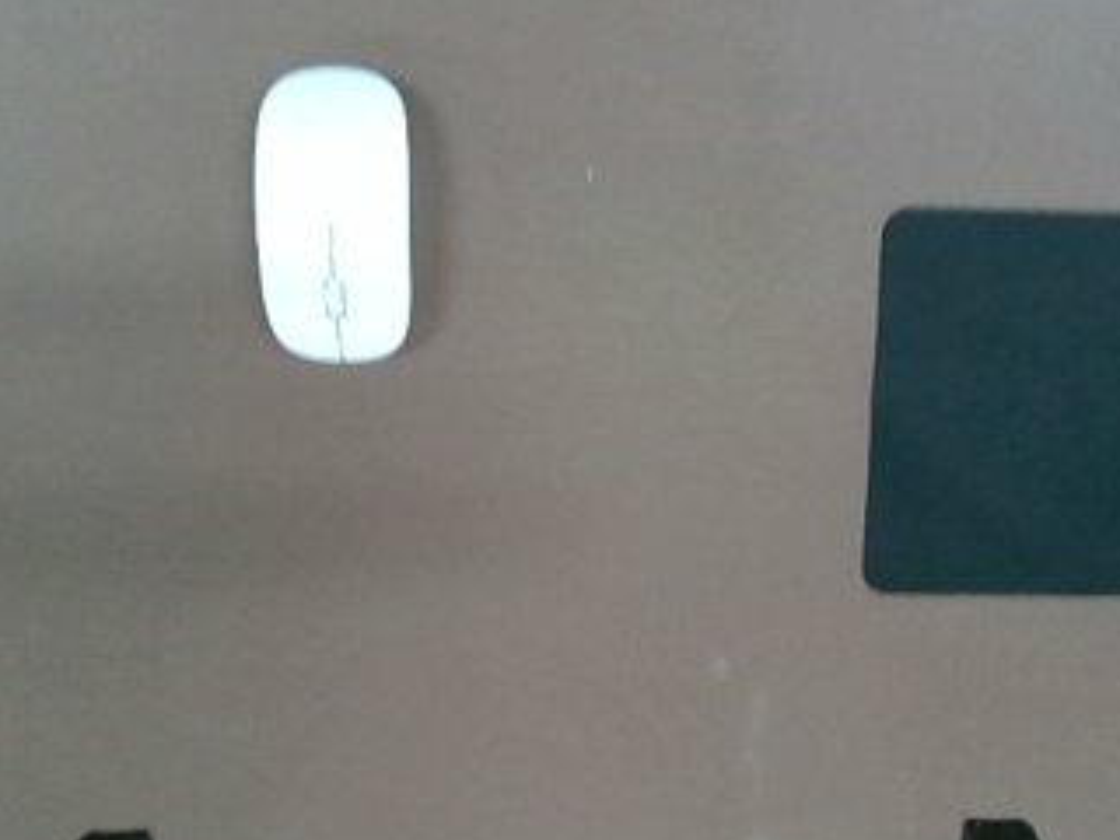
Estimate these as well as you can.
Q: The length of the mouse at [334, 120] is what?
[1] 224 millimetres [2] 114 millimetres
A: 2
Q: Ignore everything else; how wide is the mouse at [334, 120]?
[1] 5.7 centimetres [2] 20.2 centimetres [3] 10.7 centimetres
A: 1
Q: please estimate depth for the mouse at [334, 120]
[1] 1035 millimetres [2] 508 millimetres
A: 2
